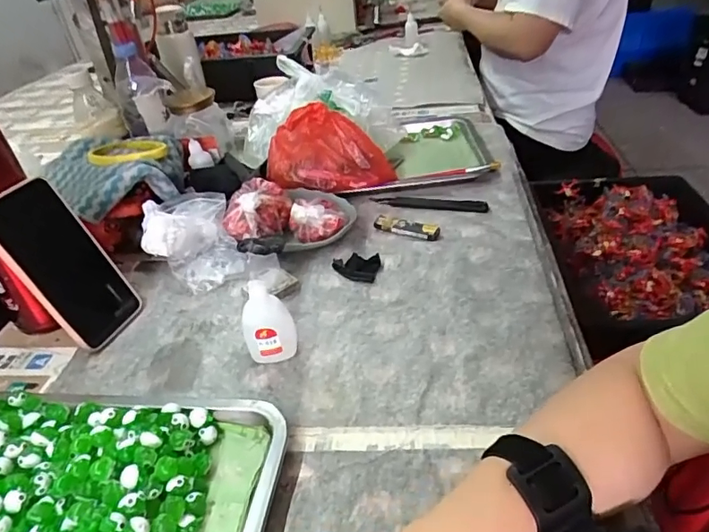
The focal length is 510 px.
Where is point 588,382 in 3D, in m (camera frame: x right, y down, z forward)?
(0.158, 0.079, 0.343)

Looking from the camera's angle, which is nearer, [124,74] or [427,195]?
[427,195]

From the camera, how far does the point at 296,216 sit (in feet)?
1.927

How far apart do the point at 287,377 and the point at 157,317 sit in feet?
0.559

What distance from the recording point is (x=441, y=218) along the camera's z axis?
609 millimetres

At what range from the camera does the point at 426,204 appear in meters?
0.642

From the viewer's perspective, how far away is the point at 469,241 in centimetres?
56.8

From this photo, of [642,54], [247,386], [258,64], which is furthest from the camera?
[642,54]

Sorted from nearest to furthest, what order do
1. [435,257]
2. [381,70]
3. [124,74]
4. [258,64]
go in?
[435,257] < [124,74] < [258,64] < [381,70]

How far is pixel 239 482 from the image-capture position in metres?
0.362

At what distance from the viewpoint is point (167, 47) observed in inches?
35.89

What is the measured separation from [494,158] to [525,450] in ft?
1.664

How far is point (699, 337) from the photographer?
0.286m

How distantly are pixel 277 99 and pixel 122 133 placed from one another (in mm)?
230

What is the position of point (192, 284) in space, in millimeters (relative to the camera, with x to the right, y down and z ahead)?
(-177, 20, 558)

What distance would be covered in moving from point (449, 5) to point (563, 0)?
0.853 feet

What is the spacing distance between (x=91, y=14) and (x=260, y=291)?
59.4 cm

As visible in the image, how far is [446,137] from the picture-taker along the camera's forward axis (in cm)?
78.1

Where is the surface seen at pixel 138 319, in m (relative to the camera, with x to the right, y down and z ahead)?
(-0.223, 0.055, 0.526)

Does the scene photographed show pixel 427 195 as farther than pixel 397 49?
No

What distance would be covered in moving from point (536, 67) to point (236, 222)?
0.746m

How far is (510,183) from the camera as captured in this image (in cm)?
65.8

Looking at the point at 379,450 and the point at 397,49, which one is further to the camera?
the point at 397,49
